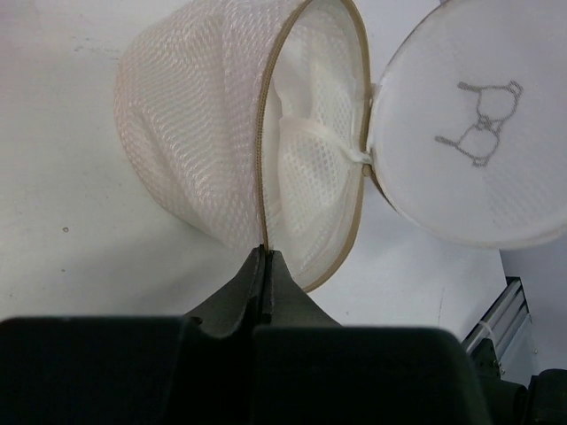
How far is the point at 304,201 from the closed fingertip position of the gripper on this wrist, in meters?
0.083

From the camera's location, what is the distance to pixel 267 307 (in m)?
0.085

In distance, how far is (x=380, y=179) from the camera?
266 mm

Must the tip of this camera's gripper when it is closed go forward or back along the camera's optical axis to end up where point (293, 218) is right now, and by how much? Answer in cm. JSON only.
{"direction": "forward", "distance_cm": 6.7}

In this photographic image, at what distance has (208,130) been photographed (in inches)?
7.65

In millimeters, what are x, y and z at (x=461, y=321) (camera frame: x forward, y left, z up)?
(477, -248, -149)

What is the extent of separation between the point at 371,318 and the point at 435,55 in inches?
9.74

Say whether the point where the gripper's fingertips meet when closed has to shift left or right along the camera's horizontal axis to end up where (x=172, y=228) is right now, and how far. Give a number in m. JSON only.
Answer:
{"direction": "left", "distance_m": 0.068}

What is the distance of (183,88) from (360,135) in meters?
0.135

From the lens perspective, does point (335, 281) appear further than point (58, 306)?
Yes

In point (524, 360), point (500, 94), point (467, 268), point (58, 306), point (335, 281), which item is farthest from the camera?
point (524, 360)

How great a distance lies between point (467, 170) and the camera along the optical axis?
230mm

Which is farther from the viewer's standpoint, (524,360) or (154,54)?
(524,360)

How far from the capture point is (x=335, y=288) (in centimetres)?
32.5

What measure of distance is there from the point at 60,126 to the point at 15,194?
46mm

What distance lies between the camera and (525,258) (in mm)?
616

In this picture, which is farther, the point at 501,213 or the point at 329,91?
the point at 329,91

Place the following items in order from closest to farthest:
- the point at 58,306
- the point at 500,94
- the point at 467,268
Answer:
the point at 58,306 → the point at 500,94 → the point at 467,268

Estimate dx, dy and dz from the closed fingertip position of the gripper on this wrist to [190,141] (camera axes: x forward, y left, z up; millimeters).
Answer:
(49, 46, 60)

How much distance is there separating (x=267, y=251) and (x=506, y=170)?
0.171 meters

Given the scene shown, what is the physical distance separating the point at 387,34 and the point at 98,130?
0.386m

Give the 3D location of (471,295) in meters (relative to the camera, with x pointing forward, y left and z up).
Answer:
(0.508, -0.280, -0.119)

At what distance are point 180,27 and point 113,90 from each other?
0.191 ft

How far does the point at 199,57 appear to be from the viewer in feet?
0.658

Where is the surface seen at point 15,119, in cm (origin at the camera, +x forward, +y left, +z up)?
(18.6, 14.5, 5.2)

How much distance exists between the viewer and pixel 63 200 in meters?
0.195

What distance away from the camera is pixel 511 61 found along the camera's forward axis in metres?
0.203
